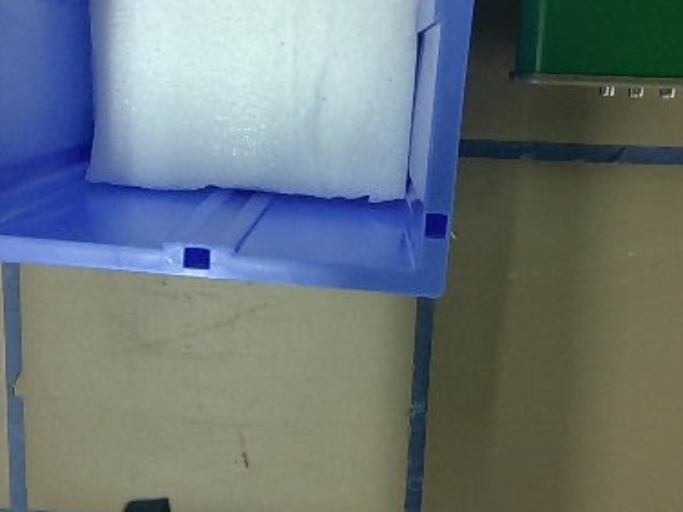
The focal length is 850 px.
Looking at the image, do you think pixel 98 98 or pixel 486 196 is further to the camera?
pixel 486 196

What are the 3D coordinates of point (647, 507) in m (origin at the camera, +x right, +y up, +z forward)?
(0.191, -0.157, 0.530)

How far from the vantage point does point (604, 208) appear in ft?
1.58

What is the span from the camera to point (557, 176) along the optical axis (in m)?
0.48

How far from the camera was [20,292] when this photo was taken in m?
0.51

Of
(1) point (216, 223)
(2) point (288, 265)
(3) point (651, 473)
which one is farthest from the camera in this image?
(3) point (651, 473)

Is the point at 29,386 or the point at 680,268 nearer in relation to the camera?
the point at 680,268

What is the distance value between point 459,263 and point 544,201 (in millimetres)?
61

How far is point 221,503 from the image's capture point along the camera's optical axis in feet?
1.78

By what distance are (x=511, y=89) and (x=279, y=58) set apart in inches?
5.13

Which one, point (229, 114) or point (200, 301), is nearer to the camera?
point (229, 114)

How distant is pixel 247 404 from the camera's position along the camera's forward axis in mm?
523

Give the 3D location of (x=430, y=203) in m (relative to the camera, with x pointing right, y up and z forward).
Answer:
(0.036, 0.021, 0.343)

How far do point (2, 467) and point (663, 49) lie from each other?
454 millimetres

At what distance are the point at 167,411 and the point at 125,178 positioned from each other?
0.15 m

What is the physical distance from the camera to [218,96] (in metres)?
0.44

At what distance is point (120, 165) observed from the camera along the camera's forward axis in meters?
0.45

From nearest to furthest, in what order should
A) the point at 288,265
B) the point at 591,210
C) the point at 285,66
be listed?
the point at 288,265, the point at 285,66, the point at 591,210

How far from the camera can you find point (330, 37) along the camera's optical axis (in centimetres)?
43.4

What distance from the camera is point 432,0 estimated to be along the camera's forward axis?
363 mm

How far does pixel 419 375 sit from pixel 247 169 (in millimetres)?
165

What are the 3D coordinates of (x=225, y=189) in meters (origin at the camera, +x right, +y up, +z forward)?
(-0.063, 0.037, 0.462)

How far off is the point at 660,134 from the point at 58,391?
1.269 feet
